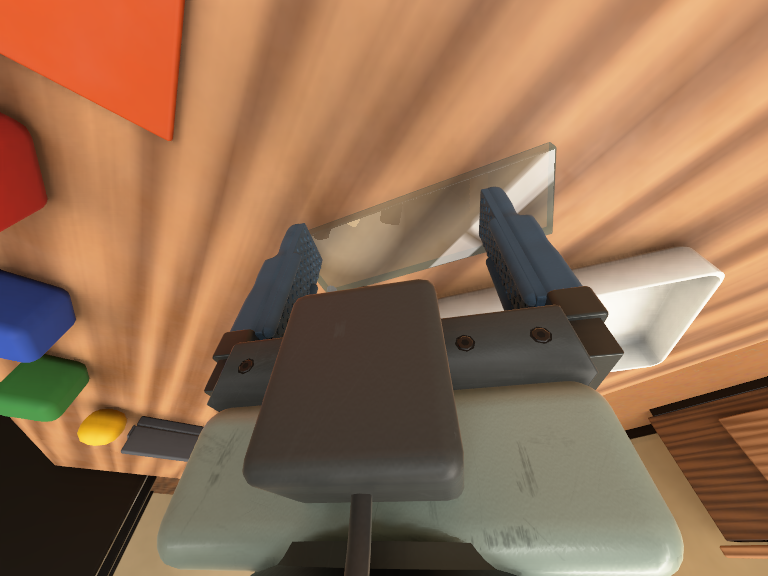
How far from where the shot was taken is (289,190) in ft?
0.523

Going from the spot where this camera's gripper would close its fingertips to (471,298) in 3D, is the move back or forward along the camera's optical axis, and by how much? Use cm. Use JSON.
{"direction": "forward", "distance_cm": 5.4}

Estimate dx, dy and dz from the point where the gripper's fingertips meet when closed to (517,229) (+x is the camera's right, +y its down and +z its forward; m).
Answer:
(0.048, 0.011, -0.046)

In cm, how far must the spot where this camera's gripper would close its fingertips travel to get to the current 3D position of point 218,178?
10.3

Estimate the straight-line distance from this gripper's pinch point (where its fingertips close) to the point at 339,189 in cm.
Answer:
3.9

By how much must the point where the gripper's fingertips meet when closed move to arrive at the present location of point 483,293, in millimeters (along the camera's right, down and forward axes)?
(71, 38, 54)

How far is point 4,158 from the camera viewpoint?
0.419 ft

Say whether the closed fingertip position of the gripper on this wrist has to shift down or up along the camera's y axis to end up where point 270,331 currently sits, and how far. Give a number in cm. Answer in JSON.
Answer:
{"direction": "down", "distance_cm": 5.0}

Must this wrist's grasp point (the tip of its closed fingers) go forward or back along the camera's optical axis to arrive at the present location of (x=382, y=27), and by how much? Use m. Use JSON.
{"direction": "back", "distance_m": 0.045}

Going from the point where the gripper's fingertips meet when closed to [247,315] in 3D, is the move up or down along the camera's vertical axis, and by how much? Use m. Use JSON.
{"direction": "down", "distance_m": 0.045}

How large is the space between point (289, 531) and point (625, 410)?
10.949 ft

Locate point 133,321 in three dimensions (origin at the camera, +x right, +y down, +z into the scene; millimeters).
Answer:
(-231, 31, 251)

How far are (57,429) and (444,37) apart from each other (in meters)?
0.781

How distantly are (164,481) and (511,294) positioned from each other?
2.165m

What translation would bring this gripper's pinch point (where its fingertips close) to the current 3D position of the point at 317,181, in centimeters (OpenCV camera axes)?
(-4.3, -2.7, 0.1)

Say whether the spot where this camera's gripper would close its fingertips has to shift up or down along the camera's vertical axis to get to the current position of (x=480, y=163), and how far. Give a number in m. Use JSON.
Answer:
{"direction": "up", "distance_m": 0.034}

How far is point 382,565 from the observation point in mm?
41

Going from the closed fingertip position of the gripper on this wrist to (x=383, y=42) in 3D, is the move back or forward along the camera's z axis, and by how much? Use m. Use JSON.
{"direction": "back", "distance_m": 0.041}

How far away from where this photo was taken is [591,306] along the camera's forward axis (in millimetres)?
77

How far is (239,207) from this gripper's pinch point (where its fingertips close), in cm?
9.6
